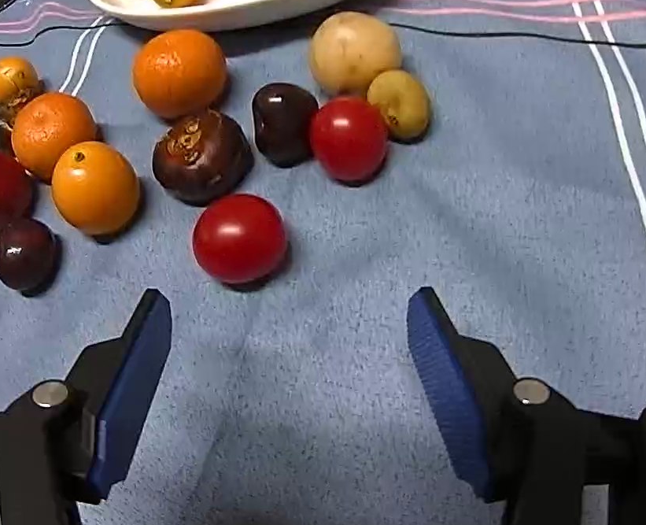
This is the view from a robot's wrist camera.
* **nearer of the white oval plate at x=273, y=16 and the red tomato at x=238, y=240:** the red tomato
* **the point at x=452, y=238 depth value:** 16.7 centimeters
* **depth at the point at x=416, y=232:** 17.0 centimeters
* **the point at x=248, y=204 distance from lens:** 16.2 centimeters
* **camera-to-point at x=497, y=67 distance:** 20.4 centimeters
